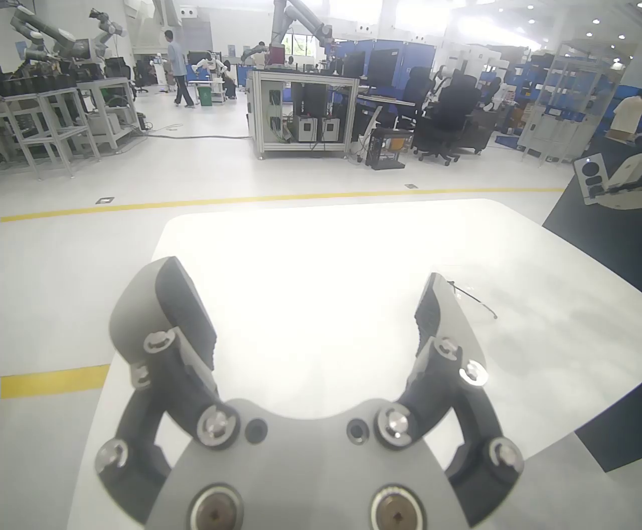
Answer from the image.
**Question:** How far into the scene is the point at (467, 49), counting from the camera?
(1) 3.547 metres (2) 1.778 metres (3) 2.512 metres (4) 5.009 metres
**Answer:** 1

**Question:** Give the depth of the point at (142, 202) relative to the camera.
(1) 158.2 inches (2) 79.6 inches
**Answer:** 2

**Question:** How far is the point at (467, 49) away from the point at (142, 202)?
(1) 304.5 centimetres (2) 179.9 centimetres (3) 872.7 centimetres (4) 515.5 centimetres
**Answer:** 4

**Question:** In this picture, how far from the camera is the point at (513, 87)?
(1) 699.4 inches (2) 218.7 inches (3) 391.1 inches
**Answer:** 2

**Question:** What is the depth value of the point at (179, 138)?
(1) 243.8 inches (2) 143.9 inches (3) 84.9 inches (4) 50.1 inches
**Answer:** 2

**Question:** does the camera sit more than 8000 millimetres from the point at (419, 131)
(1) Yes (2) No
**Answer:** 2

